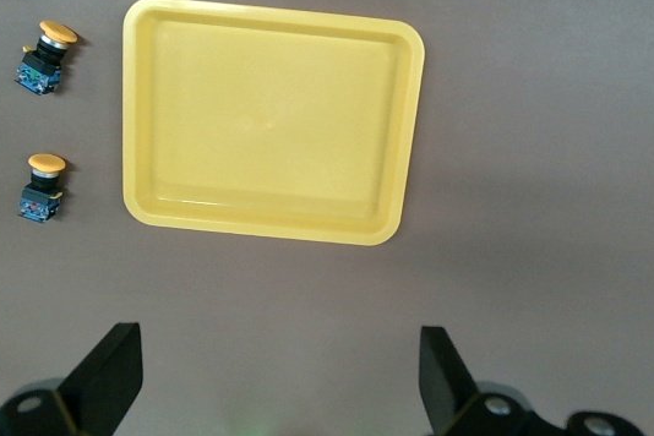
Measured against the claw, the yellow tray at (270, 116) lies left.
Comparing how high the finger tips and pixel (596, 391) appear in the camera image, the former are higher.
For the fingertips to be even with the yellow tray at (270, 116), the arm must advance 16 in.
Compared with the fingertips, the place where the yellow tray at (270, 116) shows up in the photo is higher.
